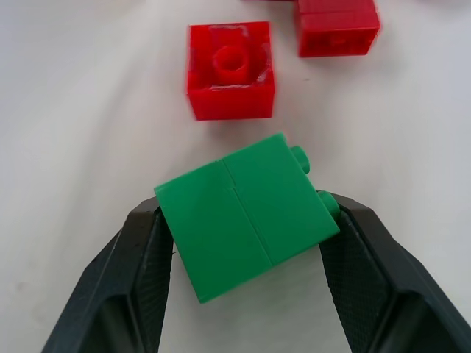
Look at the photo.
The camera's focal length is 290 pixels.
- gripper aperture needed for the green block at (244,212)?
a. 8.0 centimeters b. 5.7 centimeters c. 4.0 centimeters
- c.
